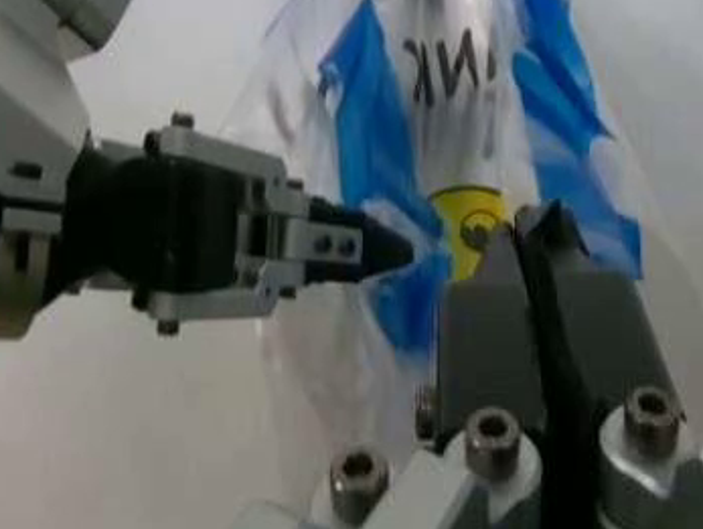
Estimate the camera's range to the surface at (489, 171). Round it. 35 centimetres.
Point to the bag, then give the depth in centimeters. (483, 104), 35 centimetres
How far away from the viewer does the surface at (240, 489) sit? Round it. Its depth is about 57 centimetres.
